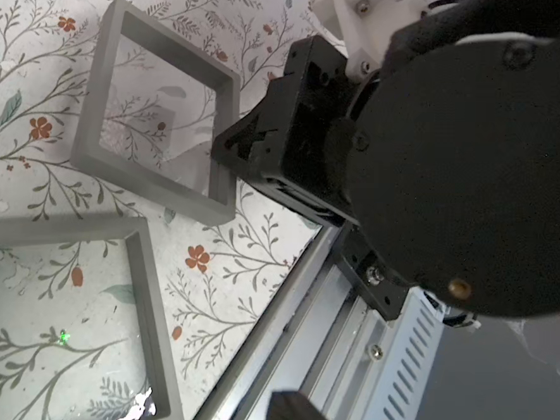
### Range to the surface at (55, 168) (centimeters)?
23.2 centimeters

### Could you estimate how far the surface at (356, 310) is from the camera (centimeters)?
37.2 centimeters

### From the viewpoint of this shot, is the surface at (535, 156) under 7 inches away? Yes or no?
Yes

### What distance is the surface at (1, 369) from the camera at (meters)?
0.184 meters

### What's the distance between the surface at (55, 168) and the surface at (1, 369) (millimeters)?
109 millimeters

